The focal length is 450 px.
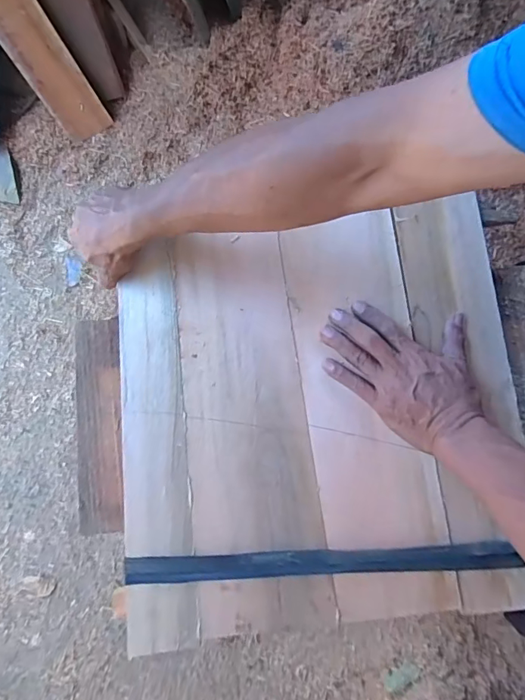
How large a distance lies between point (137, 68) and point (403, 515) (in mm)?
1072

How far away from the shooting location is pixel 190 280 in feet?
1.610

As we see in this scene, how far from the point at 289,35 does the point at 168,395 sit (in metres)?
0.815

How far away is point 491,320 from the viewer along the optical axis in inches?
19.99

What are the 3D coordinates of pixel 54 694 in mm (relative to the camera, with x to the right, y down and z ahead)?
(-408, 652, 967)

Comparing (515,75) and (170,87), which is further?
(170,87)

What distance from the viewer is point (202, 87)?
3.137 feet

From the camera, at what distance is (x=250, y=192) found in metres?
0.310

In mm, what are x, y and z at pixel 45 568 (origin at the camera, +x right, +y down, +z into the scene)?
(-446, 431, 977)

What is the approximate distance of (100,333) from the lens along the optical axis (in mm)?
527

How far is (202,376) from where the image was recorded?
489mm

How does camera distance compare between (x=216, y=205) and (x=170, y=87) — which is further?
(x=170, y=87)

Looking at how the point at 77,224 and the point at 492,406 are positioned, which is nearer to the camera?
the point at 77,224

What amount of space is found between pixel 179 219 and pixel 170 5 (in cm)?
97.2

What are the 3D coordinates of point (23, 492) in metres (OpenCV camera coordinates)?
(-0.508, 0.290, 0.986)

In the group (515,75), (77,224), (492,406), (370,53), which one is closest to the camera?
(515,75)

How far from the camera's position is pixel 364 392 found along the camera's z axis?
483 millimetres

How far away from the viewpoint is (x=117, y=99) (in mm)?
1008

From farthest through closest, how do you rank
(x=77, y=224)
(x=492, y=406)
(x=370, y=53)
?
(x=370, y=53), (x=492, y=406), (x=77, y=224)

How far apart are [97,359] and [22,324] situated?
2.001 ft

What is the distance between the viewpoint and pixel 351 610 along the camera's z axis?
48.0 centimetres

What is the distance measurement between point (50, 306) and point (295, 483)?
0.782 m

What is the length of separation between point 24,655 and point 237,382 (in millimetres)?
855
